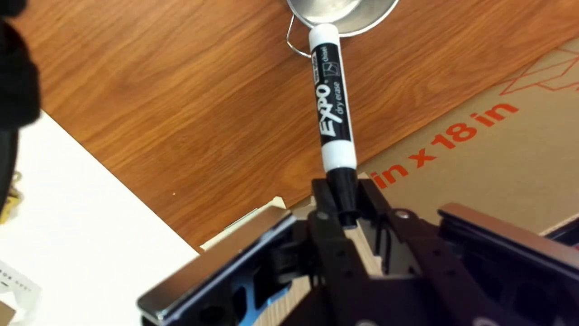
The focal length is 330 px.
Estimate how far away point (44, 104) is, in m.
0.308
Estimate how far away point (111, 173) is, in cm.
34.8
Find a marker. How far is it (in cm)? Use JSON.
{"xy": [338, 151], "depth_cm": 16.8}
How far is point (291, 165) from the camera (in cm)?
37.0
